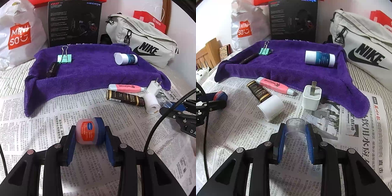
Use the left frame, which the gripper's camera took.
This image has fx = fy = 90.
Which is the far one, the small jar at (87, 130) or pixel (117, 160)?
The small jar at (87, 130).
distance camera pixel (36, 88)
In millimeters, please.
126 mm.
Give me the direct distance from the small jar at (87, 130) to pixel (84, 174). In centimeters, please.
5.6 cm.
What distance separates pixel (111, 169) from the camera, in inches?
3.5 in.
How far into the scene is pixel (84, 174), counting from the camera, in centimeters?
8.1 cm.
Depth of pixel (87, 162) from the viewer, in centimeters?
9.2 cm.
